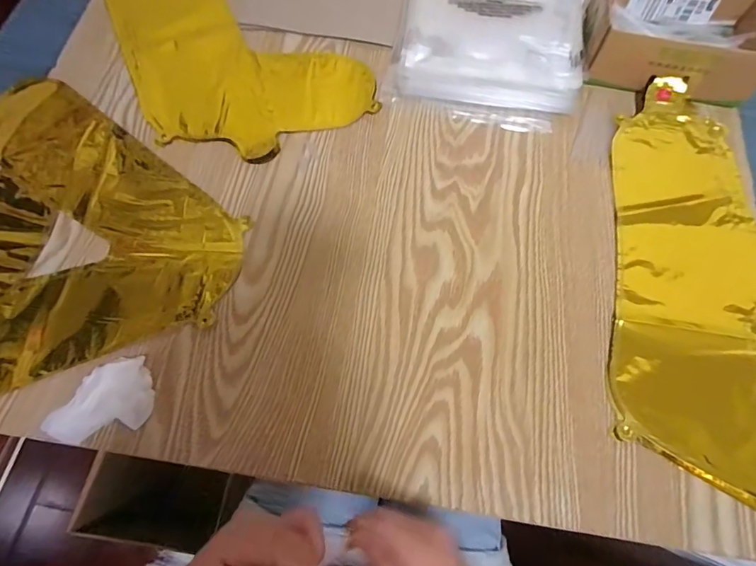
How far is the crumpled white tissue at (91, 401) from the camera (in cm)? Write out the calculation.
Endpoints: (40, 425), (155, 396)
Physical span ≈ 9.9 cm
Span in the image = √((155 − 40)² + (425 − 396)²) = 119 px
Focal length ≈ 440 px
Distance from the camera = focal length × physical span / span in the image = 440 × 9.9 / 119 = 36.6 cm
